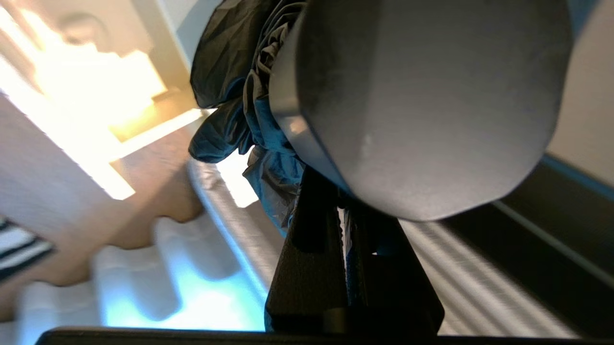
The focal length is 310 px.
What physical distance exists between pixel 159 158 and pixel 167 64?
1.504ft

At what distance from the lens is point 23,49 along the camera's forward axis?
0.32m

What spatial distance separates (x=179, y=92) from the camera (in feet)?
1.50

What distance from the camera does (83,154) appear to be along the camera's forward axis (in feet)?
1.02

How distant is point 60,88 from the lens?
1.181 feet

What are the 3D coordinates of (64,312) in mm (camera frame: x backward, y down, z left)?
(-826, 378, 662)

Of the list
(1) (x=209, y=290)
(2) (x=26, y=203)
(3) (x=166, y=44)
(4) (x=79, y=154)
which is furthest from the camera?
(1) (x=209, y=290)

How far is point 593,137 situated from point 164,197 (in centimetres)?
94.2

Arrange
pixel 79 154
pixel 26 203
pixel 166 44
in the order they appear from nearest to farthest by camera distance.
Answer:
pixel 79 154, pixel 166 44, pixel 26 203

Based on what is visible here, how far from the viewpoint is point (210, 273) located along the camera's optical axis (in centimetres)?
88.3

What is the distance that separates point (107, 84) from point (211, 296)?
0.64m

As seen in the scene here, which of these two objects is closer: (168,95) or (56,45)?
(56,45)

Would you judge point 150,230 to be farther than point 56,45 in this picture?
Yes

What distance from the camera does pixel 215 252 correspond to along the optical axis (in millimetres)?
918

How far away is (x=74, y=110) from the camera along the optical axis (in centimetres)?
37.9

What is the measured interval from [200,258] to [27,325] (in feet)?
1.42

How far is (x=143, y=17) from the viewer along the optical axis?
0.38m

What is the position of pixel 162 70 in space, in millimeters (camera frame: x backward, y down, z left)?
(-426, -143, 203)

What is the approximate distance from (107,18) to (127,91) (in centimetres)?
9.2

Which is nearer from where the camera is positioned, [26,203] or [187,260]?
[26,203]

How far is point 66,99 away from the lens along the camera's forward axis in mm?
371

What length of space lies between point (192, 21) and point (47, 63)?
18.8 cm

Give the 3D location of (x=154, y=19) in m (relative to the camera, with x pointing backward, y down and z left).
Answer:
(-0.387, -0.194, 0.195)
